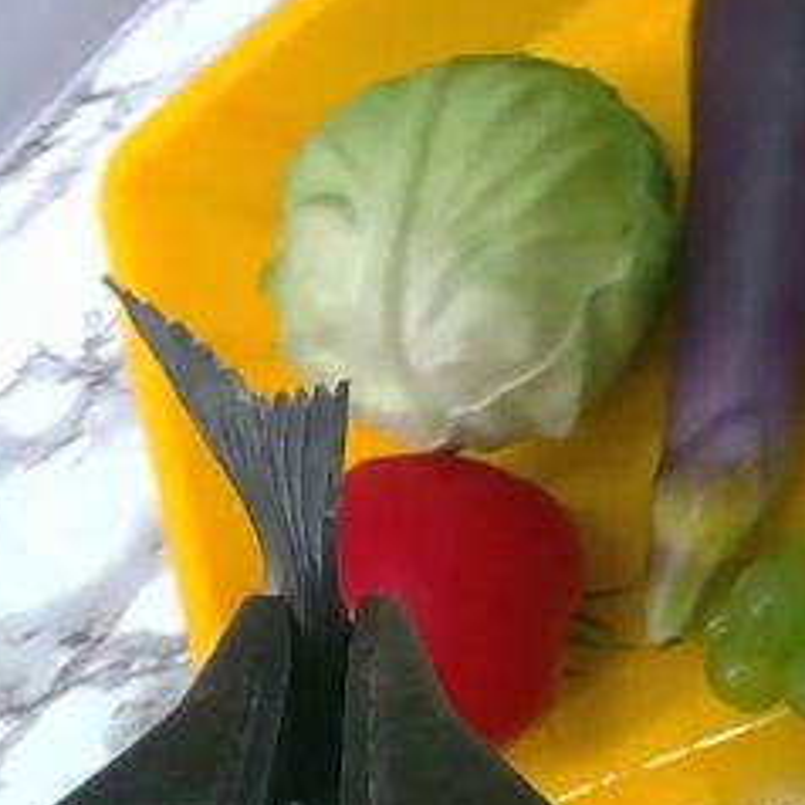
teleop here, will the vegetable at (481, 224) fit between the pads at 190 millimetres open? yes
